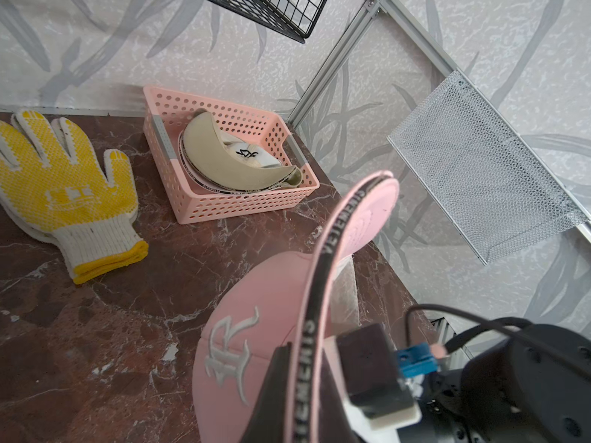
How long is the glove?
23.7 cm

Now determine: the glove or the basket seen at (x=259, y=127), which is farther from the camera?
the basket

